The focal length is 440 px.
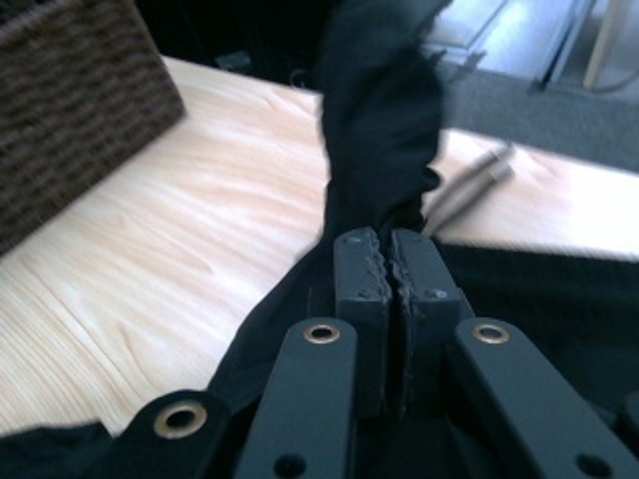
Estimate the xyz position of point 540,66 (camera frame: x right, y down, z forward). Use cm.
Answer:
(77.3, -60.5, 146.8)

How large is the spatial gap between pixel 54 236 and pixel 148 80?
143 mm

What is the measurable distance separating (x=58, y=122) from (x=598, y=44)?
1522 millimetres

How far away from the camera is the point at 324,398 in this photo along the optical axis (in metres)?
0.057

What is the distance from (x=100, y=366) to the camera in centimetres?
25.9

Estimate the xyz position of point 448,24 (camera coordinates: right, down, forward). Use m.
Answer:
(0.534, -0.889, 1.758)

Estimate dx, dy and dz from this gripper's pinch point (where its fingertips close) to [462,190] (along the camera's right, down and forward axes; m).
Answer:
(0.080, -0.039, 0.173)

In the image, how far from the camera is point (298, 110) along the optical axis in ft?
1.252

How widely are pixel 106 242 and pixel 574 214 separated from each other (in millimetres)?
317

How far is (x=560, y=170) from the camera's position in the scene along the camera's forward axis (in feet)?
0.923

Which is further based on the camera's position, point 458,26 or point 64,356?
point 458,26

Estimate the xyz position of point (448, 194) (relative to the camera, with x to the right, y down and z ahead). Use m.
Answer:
(0.086, -0.030, 0.285)

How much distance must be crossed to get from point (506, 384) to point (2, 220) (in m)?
0.365

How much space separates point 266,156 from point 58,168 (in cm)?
15.5

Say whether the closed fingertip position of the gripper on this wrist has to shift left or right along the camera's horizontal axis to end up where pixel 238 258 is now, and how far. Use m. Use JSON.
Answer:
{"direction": "left", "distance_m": 0.068}

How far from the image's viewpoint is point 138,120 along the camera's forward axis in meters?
0.369

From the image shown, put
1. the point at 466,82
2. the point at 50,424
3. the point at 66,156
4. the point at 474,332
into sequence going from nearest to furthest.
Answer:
the point at 474,332, the point at 50,424, the point at 66,156, the point at 466,82

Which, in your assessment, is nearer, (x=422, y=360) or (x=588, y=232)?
(x=422, y=360)

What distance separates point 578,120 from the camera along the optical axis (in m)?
1.269

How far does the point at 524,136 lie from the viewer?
1.272m

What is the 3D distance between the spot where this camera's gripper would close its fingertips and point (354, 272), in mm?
26

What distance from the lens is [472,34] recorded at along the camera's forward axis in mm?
1682

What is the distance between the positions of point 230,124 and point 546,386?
368 millimetres

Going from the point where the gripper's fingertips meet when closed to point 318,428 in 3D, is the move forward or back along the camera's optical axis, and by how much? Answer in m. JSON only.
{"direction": "back", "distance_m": 0.059}

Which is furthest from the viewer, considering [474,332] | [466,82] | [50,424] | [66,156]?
[466,82]

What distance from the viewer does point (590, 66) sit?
4.338 ft

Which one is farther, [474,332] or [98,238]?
[98,238]
